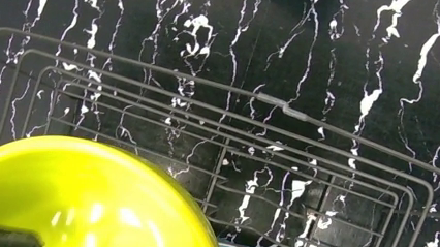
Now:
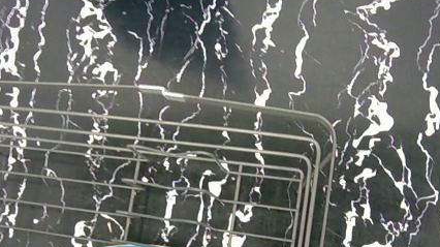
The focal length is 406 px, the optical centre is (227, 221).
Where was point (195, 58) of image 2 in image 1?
[304, 31]
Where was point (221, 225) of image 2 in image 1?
[297, 227]
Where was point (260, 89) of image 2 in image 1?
[371, 87]
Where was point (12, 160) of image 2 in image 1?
[85, 109]
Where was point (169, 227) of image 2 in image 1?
[244, 218]
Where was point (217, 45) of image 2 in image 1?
[333, 22]
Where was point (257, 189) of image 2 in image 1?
[342, 198]
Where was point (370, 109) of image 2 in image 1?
out of view
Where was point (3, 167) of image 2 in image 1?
[74, 117]
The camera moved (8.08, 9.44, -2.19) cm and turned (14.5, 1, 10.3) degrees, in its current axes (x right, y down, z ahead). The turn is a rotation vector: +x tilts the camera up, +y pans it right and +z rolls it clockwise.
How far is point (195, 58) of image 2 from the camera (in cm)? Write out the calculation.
Match in image 1: (304, 31)
Lens distortion: small
Without the rotation = (304, 31) rotated by (-14.5, -1, -10.3) degrees = (267, 136)
Parallax in y = 136 - 58 = 78 px
Pixels from centre = 136 - 221 = -85 px
Depth = (focal length * move down - pixels from centre * move ahead) / parallax = (406 * 9.44 - (-85) * (-2.19)) / 78 = (3832.64 - 186.15) / 78 = 3646.49 / 78 = 46.7 cm
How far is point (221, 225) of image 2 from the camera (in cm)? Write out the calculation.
Match in image 1: (297, 227)
Lens distortion: small
Without the rotation = (297, 227) rotated by (-14.5, -1, -10.3) degrees = (301, 319)
Parallax in y = 319 - 225 = 94 px
Pixels from centre = 319 - 221 = 98 px
Depth = (focal length * move down - pixels from centre * move ahead) / parallax = (406 * 9.44 - 98 * (-2.19)) / 94 = (3832.64 - (-214.62)) / 94 = 4047.26 / 94 = 43.1 cm
